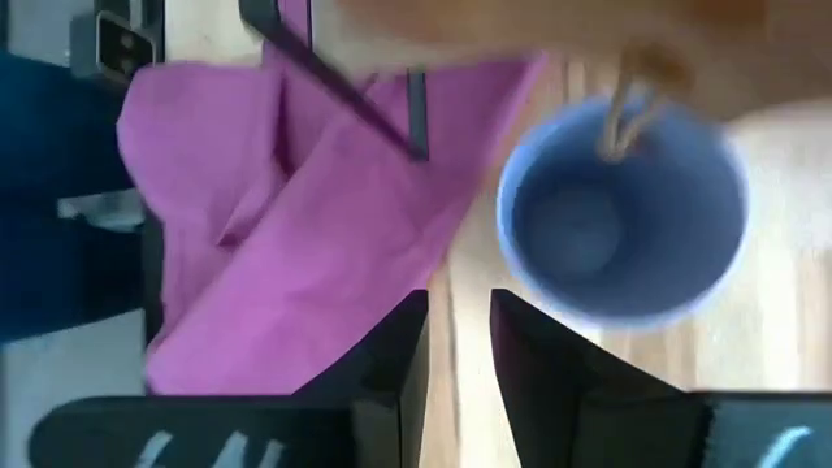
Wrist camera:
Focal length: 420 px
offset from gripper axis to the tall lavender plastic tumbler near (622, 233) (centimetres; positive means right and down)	(10.6, 3.1)
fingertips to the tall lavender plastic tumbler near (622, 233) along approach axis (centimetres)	13.8
